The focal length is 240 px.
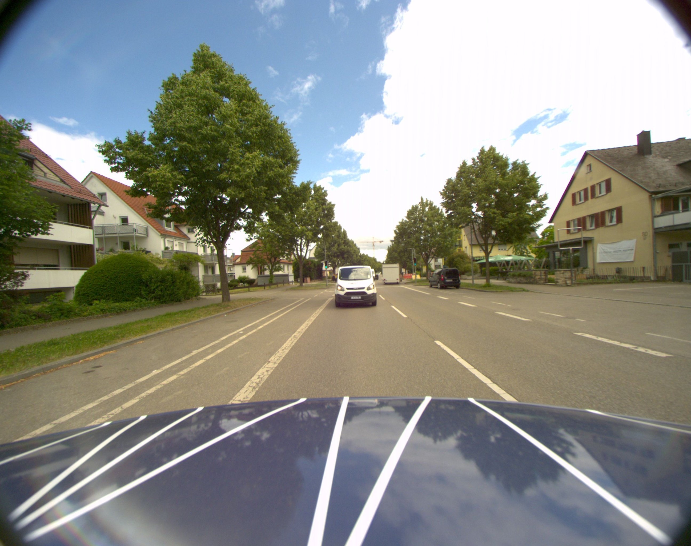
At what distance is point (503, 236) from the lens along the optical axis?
64.4 feet

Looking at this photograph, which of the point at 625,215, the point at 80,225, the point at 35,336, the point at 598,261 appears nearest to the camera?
the point at 35,336

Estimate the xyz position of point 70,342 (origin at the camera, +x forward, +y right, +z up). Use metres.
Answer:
(6.29, -7.17, -1.72)

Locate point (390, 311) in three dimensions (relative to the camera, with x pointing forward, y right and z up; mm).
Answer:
(10536, 1908, -1545)

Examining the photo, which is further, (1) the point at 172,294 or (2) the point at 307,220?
(2) the point at 307,220

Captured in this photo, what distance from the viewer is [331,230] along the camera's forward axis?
28792mm

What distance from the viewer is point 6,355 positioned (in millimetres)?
5431

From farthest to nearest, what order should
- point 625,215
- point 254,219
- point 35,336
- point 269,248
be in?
point 269,248 → point 625,215 → point 254,219 → point 35,336

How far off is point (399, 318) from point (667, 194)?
2231 centimetres

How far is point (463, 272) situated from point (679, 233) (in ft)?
60.6

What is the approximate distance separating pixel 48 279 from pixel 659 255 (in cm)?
3957

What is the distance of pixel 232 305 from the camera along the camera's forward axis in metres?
12.2

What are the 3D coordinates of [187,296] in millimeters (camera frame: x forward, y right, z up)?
(13835, -9085, -1172)

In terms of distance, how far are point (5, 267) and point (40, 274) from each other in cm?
940

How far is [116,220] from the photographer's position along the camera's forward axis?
25.9 meters

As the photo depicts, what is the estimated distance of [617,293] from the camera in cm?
1299

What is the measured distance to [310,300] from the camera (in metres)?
15.7

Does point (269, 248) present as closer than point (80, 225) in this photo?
No

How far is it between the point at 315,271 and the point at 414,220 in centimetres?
2617

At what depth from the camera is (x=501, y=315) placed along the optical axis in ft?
28.9

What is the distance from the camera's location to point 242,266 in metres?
46.5

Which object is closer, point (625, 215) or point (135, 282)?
point (135, 282)

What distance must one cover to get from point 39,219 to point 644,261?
3304 centimetres
